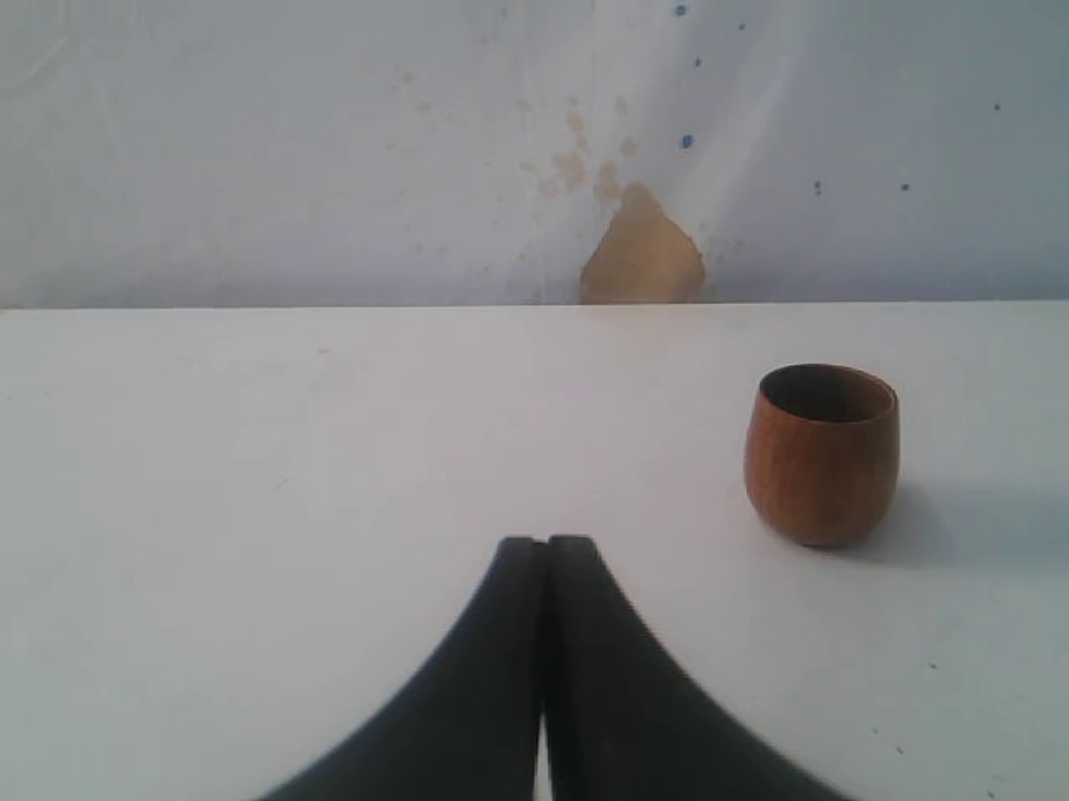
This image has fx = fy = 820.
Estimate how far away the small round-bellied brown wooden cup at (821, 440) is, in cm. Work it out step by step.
Real size ~ 9.2 cm
Opposite edges: (821, 364), (821, 546)
Size in the image = 546 - 364 = 182 px
Distance = focal length * real size / size in the image = 820 * 9.2 / 182 = 41.5 cm
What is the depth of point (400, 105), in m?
0.640
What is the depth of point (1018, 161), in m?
0.621
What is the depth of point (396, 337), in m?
0.663
